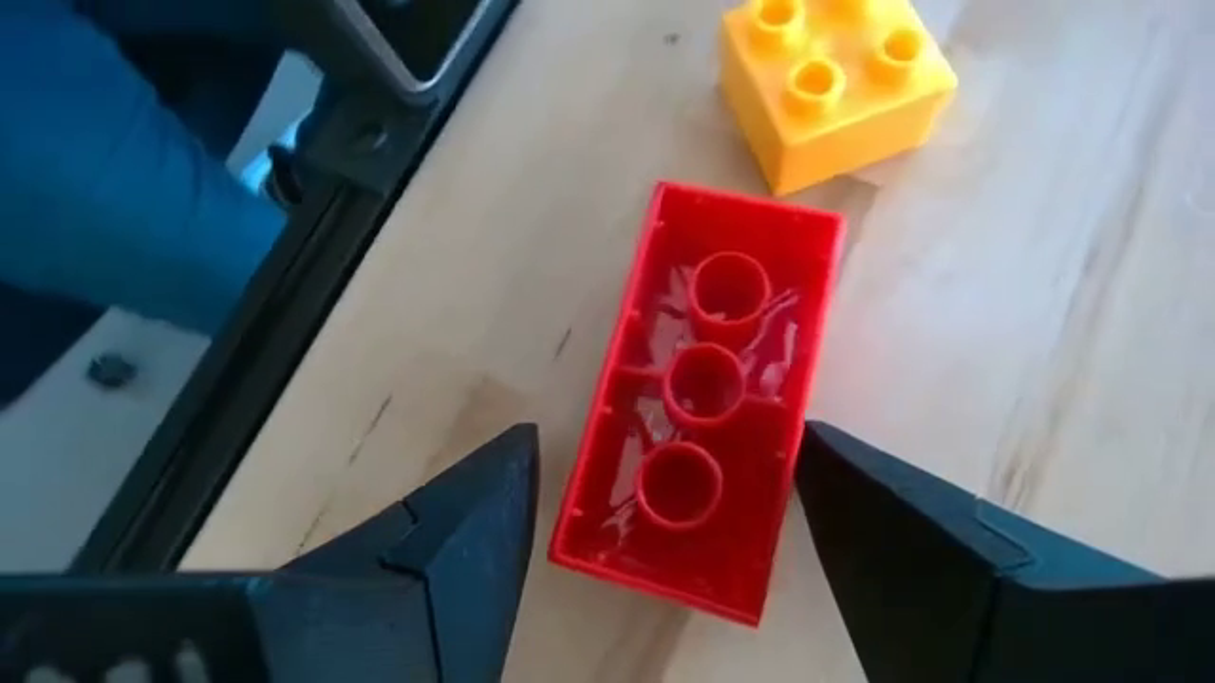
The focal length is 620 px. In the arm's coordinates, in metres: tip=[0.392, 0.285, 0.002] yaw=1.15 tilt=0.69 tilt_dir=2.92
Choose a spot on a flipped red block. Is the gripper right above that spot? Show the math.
Flipped red block: at (701, 401)
Where the gripper would land: (680, 448)
Offset right in the image ≈ 0.005 m
Offset up in the image ≈ 0.007 m
Image right, in the arm's axes = (cos(yaw), sin(yaw)) = (cos(1.15), sin(1.15)) = (0.408, 0.913)
Image up, in the arm's axes = (-sin(yaw), cos(yaw)) = (-0.913, 0.408)
Move = offset right × image right + offset up × image up = 0.005 × (0.408, 0.913) + 0.007 × (-0.913, 0.408) = (-0.004, 0.007) m
Target = tip + move = (0.392, 0.285) + (-0.004, 0.007) = (0.388, 0.292) m
Distance to move = √((-0.004)² + 0.007²) = 0.008 m
Lined up (within 0.02 m)? 0.008 < 0.02, so yes
